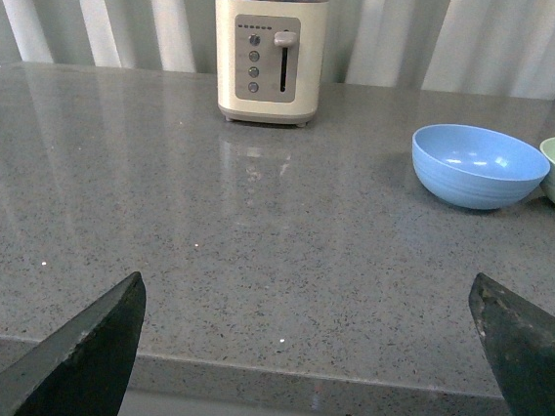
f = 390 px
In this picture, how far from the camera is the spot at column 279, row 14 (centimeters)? 48.3 centimeters
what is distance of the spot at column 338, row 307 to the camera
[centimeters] 28.9 centimeters
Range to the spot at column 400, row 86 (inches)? 31.7 inches
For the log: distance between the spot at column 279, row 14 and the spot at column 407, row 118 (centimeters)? 28.8 centimeters
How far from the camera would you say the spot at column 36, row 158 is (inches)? 18.3 inches
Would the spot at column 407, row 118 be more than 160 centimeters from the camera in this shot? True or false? False
